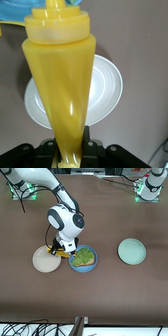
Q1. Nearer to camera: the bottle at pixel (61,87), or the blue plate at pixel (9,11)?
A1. The bottle is closer to the camera.

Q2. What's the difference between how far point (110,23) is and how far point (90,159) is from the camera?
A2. Something like 143 mm.

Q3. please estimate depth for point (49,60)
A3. I'd say 80 mm.

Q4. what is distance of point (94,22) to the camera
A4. 225 mm or so.

